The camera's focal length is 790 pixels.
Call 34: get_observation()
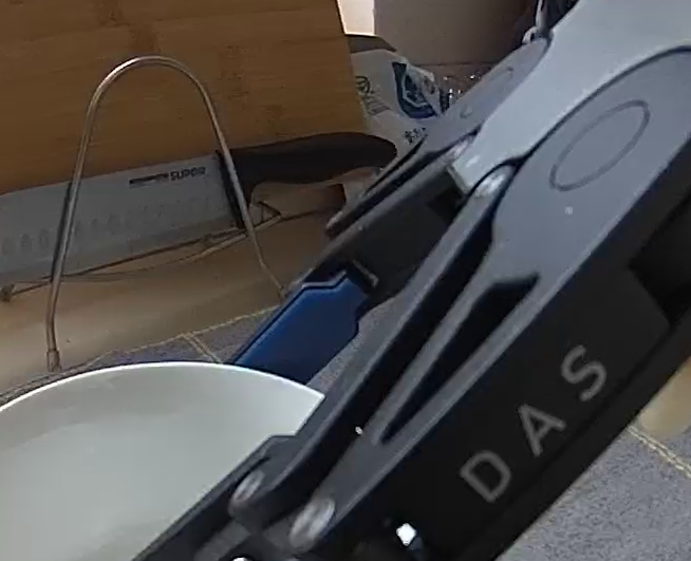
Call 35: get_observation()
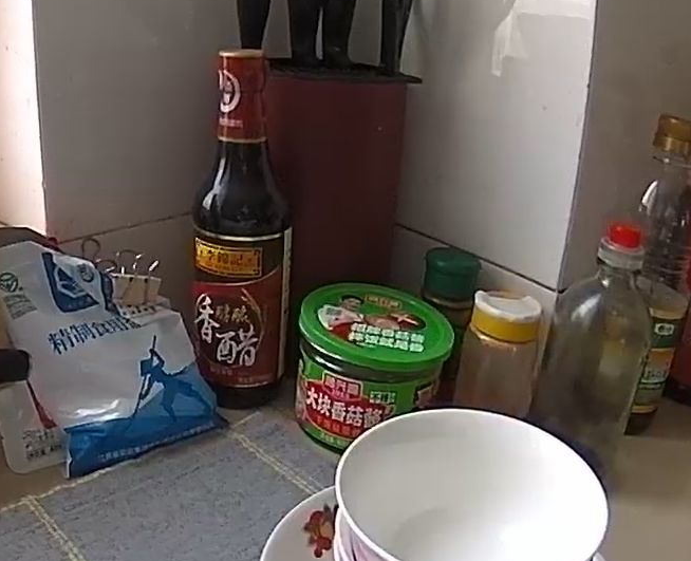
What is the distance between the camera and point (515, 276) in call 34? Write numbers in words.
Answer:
nine centimetres
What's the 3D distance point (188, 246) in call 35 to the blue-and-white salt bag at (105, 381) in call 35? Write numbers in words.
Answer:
eighteen centimetres
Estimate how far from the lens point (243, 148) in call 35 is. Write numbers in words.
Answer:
fifty centimetres
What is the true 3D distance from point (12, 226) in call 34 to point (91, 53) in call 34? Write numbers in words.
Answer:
eleven centimetres
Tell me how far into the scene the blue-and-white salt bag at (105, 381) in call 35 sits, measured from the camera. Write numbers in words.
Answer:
forty-seven centimetres
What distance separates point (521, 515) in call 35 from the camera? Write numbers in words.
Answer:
thirty-three centimetres
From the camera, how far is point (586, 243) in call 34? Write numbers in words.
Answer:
eight centimetres
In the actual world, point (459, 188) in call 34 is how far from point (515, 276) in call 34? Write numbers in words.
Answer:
seven centimetres
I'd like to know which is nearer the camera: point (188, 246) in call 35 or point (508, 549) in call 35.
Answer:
point (508, 549) in call 35
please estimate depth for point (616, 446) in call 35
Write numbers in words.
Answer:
fifty-one centimetres
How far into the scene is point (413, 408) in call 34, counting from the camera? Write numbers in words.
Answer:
nine centimetres
